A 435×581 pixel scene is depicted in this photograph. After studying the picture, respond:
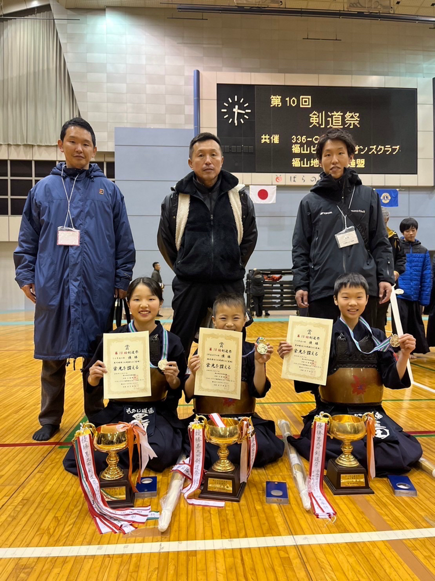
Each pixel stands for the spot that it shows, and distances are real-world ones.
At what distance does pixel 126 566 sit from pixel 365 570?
74 centimetres

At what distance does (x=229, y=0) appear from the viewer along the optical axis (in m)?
10.9

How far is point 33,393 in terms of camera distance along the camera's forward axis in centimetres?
371

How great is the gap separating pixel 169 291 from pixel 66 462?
9737mm

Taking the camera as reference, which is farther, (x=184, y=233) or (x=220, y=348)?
(x=184, y=233)

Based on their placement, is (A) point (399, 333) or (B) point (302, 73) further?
(B) point (302, 73)

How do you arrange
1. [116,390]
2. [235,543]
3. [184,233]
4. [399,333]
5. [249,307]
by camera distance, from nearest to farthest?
1. [235,543]
2. [116,390]
3. [184,233]
4. [399,333]
5. [249,307]

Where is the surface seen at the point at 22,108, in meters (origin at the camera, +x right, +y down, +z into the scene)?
(-5.62, -5.25, 12.28)

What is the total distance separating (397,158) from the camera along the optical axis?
11.1 meters

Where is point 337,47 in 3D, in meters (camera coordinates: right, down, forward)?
(3.39, -6.85, 12.01)

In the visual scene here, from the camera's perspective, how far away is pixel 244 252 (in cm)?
254

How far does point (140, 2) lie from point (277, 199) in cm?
641

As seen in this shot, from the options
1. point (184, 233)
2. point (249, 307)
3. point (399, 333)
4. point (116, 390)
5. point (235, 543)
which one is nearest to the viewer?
point (235, 543)

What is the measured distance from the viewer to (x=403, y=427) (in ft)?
8.84

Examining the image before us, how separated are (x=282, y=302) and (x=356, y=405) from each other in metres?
8.12

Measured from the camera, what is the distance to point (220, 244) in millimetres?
2365

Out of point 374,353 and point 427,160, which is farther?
point 427,160

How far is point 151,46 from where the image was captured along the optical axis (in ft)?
38.2

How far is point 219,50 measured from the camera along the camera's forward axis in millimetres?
11758

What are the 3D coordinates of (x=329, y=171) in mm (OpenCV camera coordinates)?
(664, -704, 2525)

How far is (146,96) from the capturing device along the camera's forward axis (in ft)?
38.3

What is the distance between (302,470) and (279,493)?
0.27 meters

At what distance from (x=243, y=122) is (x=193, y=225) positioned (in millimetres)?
8918
